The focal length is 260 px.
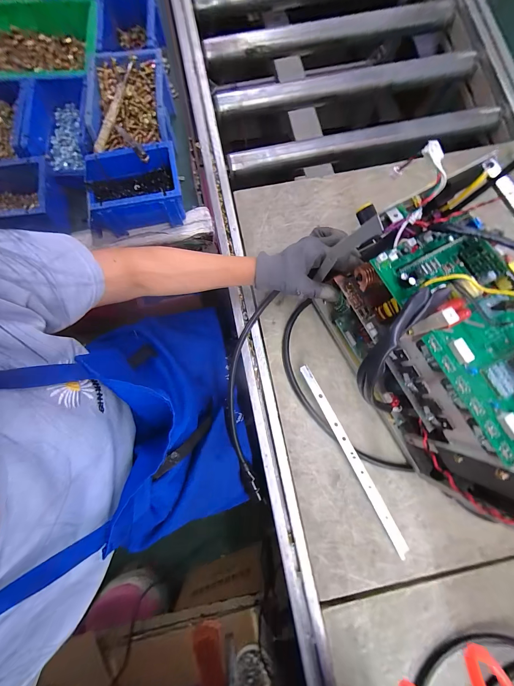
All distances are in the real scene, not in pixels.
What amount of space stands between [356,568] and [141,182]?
70.6cm

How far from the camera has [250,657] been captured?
666 millimetres

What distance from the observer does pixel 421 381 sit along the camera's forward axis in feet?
1.034

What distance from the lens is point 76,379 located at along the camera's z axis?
251 mm

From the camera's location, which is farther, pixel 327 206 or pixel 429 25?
pixel 429 25

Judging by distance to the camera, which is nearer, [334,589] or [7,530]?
[7,530]

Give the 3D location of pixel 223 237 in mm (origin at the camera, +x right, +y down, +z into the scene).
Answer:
(-64, -197, 486)

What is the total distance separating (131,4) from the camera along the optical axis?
0.480 meters

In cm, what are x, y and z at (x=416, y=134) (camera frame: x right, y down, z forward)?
(33.8, -44.1, 55.1)

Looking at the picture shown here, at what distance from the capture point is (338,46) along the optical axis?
0.614 metres

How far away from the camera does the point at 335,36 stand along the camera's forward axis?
1.942ft

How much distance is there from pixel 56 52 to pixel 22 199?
33.2cm

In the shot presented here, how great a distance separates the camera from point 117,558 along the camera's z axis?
1006mm

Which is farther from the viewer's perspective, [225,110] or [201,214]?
[225,110]

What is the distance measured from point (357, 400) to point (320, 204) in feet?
1.210

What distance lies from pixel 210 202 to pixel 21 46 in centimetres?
48.5

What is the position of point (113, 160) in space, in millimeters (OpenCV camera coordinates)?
(-230, -291, 415)

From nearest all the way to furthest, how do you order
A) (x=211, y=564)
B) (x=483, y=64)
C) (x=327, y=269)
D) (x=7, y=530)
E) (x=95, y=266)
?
(x=7, y=530)
(x=95, y=266)
(x=327, y=269)
(x=483, y=64)
(x=211, y=564)

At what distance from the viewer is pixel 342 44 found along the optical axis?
24.40 inches

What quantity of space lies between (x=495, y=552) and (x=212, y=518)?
100.5cm

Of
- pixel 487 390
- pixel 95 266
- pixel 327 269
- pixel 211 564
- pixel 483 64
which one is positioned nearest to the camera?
pixel 487 390

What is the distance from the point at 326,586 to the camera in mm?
387

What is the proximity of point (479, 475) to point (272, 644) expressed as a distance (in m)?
0.645
